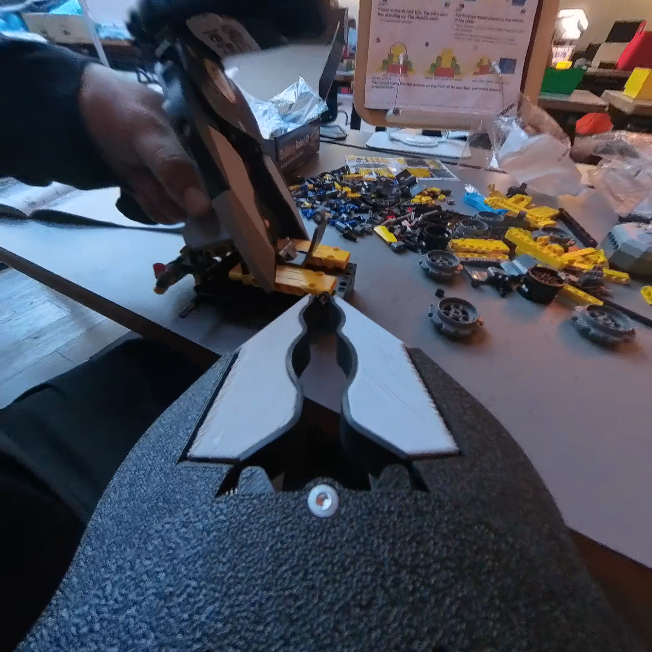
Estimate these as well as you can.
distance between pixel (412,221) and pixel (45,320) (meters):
1.495
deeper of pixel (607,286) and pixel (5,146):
pixel (607,286)
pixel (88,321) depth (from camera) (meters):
1.125
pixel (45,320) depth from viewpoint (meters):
1.128
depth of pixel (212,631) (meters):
0.038
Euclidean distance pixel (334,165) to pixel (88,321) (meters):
1.205
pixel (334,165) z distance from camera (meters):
0.507
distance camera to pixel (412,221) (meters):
0.339
